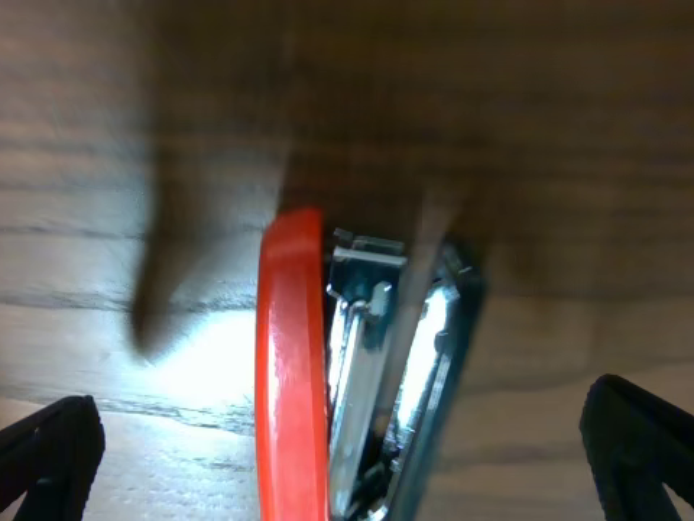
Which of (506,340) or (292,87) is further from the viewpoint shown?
(506,340)

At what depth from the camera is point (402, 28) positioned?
81 millimetres

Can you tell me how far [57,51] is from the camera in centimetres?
8.1

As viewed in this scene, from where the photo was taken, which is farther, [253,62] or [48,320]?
[48,320]

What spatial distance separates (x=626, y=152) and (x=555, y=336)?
4.2cm

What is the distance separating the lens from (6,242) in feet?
0.32

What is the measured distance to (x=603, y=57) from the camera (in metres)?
0.08

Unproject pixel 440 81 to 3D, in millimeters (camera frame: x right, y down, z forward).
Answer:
(17, -32, 85)

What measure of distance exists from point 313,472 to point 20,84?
3.64 inches

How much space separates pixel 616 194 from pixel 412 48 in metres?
0.05

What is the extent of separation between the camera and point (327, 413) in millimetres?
90

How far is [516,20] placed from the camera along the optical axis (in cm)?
8.1

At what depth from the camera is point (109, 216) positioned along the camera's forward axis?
9.4 centimetres

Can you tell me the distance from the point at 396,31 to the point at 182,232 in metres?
0.06

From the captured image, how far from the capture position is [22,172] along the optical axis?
0.09 m

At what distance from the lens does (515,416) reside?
0.12m

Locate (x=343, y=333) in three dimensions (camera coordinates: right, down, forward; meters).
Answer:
(-0.001, 0.013, 0.086)

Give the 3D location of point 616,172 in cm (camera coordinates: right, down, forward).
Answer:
(5.2, -1.7, 9.2)

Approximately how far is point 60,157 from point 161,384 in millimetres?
57

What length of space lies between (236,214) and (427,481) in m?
0.09

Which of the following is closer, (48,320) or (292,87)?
(292,87)
